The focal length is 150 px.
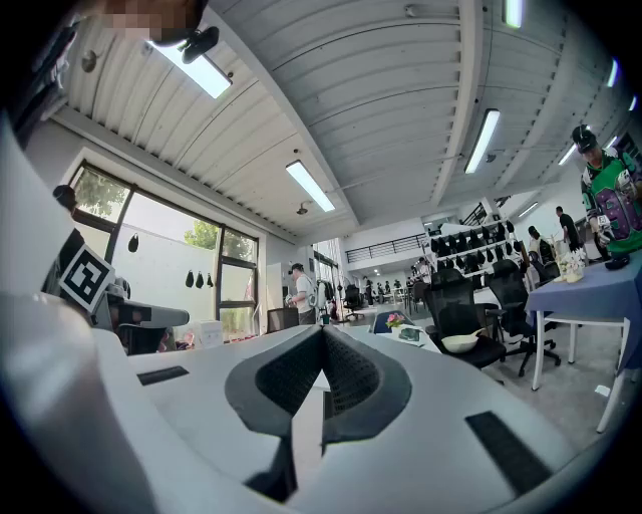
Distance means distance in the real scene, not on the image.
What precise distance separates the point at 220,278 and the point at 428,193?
15.463 ft

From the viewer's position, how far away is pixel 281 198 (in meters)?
2.767

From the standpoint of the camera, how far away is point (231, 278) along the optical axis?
2822 millimetres

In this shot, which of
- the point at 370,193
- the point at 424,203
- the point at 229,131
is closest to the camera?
the point at 229,131

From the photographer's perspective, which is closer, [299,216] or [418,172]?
[418,172]

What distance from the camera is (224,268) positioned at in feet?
8.849

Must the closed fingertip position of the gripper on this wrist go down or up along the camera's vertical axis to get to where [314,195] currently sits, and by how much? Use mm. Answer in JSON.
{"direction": "up", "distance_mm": 950}

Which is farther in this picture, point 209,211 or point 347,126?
point 209,211

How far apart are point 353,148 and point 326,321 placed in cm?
410.3

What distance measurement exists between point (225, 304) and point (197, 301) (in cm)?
54.8

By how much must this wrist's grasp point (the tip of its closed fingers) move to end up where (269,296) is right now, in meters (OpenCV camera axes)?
(-1.082, 0.827, 2.890)

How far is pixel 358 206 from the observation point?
3.310 m

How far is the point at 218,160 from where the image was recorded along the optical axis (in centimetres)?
166.5

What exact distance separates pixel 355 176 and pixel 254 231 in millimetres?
2443

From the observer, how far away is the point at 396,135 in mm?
1601

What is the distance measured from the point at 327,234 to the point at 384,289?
2989mm

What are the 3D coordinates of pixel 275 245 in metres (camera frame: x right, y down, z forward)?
(-1.171, -0.226, 3.731)

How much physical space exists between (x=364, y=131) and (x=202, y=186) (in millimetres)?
2610

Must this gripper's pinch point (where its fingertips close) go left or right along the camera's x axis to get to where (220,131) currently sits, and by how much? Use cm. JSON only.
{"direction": "left", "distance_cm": 118.2}

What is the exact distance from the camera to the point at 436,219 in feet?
17.290

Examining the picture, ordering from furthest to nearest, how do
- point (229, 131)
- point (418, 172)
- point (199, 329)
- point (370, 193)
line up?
point (370, 193), point (418, 172), point (199, 329), point (229, 131)

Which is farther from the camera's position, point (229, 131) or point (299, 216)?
point (299, 216)

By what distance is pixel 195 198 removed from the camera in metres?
2.031

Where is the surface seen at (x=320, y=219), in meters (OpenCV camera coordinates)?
(-0.030, -0.883, 3.750)

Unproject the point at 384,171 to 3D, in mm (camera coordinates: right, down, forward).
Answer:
(1077, -1423, 2292)

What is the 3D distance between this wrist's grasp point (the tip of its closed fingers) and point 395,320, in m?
1.007

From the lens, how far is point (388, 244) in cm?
492.7
